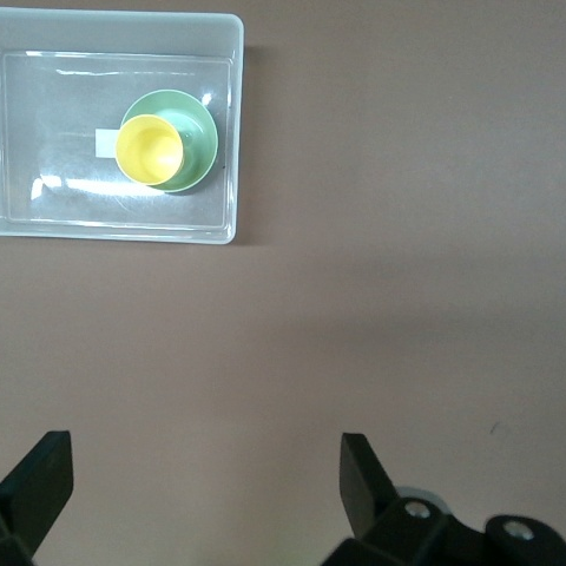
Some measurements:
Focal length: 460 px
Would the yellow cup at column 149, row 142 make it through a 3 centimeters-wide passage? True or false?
False.
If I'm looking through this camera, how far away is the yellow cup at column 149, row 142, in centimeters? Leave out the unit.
52.3
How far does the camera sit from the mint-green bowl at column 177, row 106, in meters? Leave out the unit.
0.575
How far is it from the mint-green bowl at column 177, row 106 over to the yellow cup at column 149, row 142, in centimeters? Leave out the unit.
8.5
